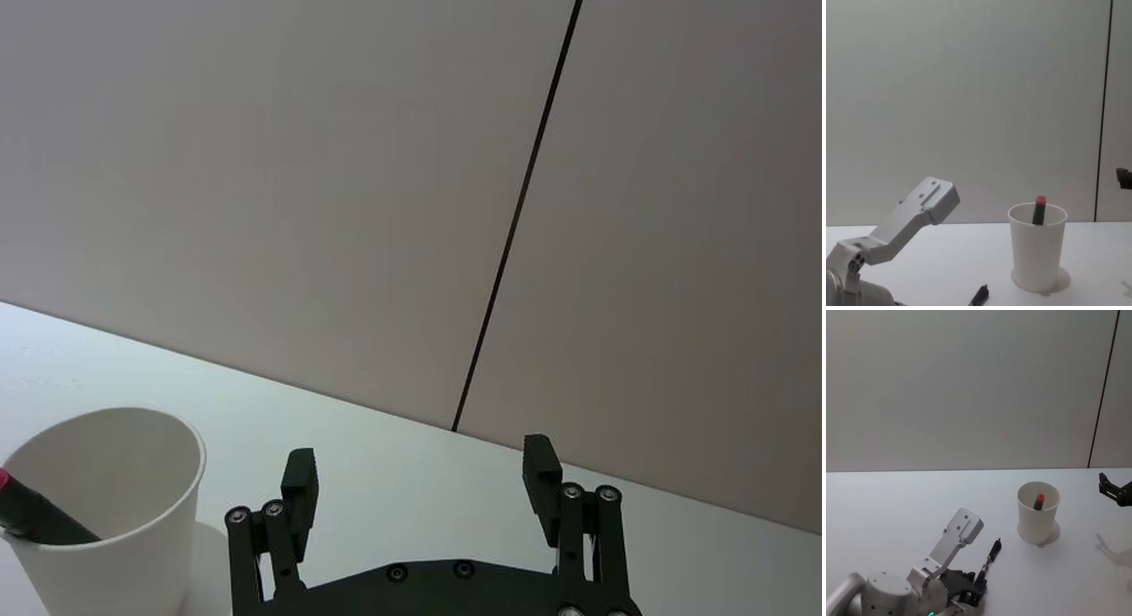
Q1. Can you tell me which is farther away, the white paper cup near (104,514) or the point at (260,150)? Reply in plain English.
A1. The point at (260,150) is more distant.

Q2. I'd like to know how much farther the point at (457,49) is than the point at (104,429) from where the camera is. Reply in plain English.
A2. 57 millimetres behind.

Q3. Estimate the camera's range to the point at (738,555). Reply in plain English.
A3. About 390 millimetres.

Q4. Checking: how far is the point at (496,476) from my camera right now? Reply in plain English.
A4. It's about 416 millimetres away.

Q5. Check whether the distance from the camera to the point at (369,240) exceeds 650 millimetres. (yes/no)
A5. no

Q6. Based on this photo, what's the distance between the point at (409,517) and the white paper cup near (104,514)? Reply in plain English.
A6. Somewhere around 197 millimetres.

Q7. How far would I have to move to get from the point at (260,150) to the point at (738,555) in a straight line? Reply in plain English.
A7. Estimated: 483 millimetres.

